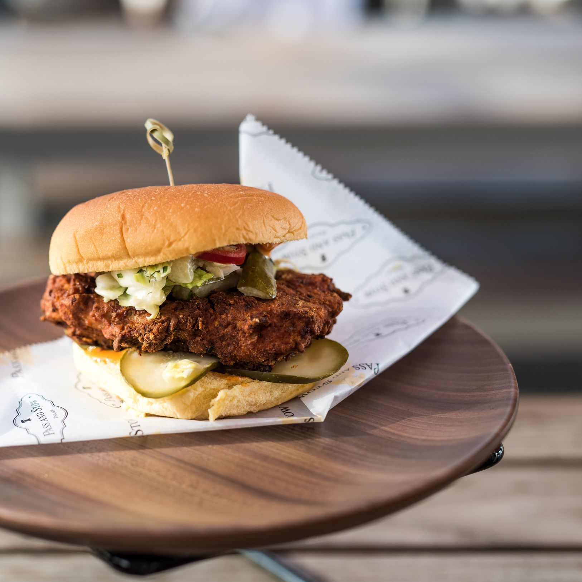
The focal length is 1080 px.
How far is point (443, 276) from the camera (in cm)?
54.9
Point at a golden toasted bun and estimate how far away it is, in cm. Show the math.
Pixel: (169, 225)
Endpoints: (50, 241), (296, 208)
Span in pixels = √((296 − 50)² + (241 − 208)²) = 248 px
True span ≈ 10.5 cm
Depth = focal length × true span ÷ span in pixels = 1080 × 10.5 ÷ 248 = 45.7 cm
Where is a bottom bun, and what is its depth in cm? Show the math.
Pixel: (192, 396)
Endpoints: (82, 376), (307, 389)
Span in pixels = √((307 − 82)² + (389 − 376)²) = 225 px
True span ≈ 9.5 cm
Depth = focal length × true span ÷ span in pixels = 1080 × 9.5 ÷ 225 = 45.6 cm
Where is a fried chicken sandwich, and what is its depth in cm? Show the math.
Pixel: (190, 300)
Endpoints: (51, 256), (345, 352)
Span in pixels = √((345 − 51)² + (352 − 256)²) = 309 px
True span ≈ 13.2 cm
Depth = focal length × true span ÷ span in pixels = 1080 × 13.2 ÷ 309 = 46.1 cm
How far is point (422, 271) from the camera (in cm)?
55.2
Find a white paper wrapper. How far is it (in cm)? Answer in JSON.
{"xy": [91, 410], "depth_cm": 45.8}
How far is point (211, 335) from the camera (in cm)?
45.6
